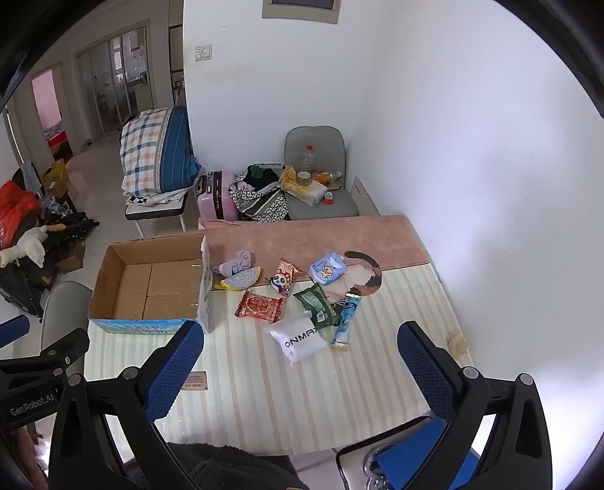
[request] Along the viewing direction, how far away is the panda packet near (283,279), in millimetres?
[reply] About 646 millimetres.
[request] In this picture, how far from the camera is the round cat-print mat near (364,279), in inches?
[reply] About 28.0 inches.
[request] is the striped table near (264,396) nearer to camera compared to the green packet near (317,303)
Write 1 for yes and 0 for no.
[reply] 1
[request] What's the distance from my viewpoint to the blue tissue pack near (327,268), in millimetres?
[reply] About 686 millimetres.
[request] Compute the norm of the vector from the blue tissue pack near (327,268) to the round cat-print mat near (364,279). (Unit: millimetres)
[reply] About 129 millimetres.
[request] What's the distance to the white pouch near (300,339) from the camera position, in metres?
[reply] About 0.525 metres.
